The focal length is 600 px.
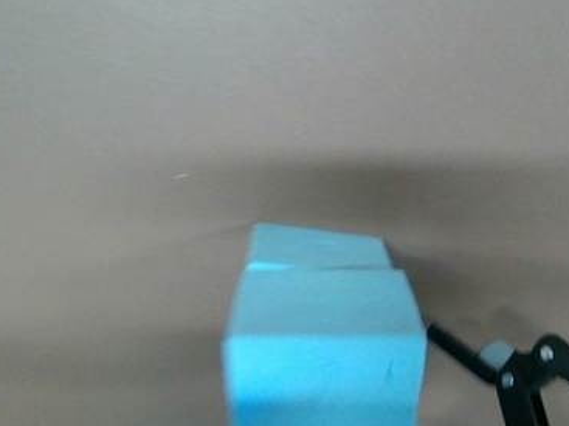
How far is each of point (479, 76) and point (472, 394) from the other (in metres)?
0.166

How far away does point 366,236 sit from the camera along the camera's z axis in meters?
0.291

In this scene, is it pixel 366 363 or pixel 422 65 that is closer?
pixel 366 363

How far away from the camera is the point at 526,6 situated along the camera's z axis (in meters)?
0.261

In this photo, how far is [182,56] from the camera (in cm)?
27.3

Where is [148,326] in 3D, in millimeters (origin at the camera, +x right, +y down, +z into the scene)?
(-68, 58, 307)

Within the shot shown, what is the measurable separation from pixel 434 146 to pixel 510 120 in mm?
37

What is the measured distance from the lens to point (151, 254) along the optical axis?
0.297 meters

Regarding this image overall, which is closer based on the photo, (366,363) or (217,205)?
(366,363)

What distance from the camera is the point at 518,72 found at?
26.8 centimetres

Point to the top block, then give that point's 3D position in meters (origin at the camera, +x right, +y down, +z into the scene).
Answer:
(324, 401), at (0.013, 0.059, 0.183)

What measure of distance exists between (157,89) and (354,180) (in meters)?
0.098

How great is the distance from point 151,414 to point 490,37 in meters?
0.253

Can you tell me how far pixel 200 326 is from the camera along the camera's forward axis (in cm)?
30.6

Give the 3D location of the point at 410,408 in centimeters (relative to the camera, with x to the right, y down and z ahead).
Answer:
(4.0, 6.2, 18.5)

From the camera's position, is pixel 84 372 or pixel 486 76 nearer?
pixel 486 76

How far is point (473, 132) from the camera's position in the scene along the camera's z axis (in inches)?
10.86

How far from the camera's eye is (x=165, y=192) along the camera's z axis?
0.949 feet
